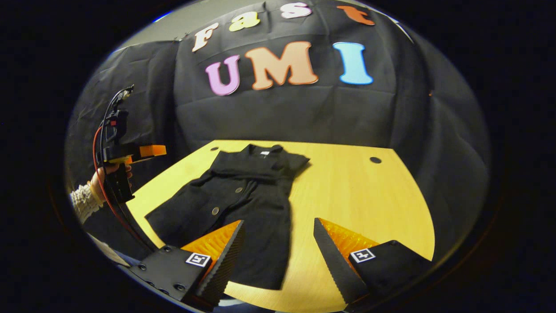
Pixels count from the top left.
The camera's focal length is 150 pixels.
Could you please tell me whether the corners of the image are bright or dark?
The corners are dark, as the fisheye view leaves black around a rounded picture.
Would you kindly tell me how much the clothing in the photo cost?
Sorry, the photo can't show that.
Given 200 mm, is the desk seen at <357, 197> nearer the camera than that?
No.
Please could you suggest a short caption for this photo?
Grippers over a dark garment on a table
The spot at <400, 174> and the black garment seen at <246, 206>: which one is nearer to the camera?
The black garment seen at <246, 206>.
